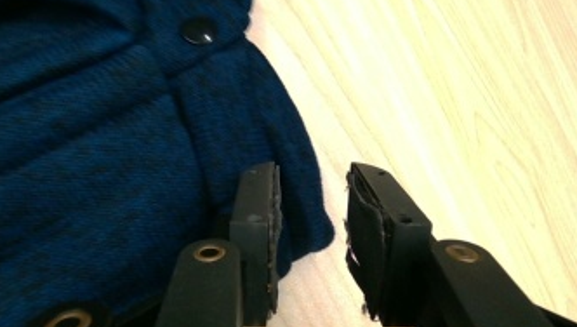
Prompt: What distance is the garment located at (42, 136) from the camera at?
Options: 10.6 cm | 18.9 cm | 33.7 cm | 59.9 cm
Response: 10.6 cm

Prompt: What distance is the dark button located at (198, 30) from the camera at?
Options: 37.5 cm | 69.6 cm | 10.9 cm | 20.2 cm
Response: 10.9 cm

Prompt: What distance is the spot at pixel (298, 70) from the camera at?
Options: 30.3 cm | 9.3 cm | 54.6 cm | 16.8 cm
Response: 16.8 cm

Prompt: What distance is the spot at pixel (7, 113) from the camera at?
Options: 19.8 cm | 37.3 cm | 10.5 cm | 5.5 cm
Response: 10.5 cm

